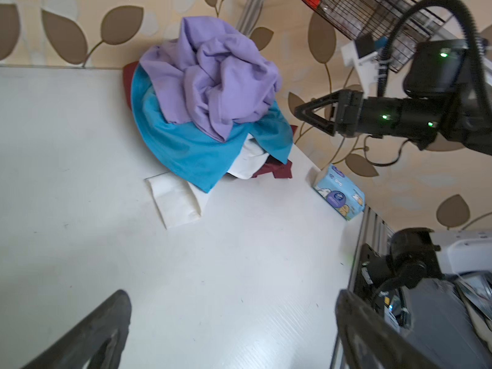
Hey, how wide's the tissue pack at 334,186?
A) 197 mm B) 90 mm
B

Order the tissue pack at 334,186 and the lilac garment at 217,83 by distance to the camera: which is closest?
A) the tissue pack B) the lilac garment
B

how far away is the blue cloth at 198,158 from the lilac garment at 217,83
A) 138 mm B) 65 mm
A

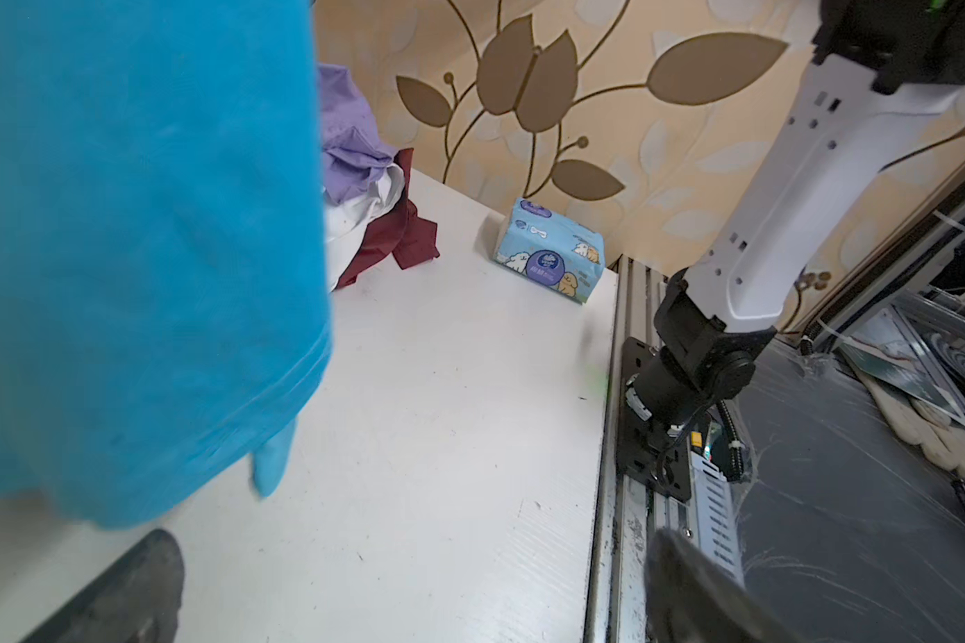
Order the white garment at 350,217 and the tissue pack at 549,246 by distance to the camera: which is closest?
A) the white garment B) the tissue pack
A

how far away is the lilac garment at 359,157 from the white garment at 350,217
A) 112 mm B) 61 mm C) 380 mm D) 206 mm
B

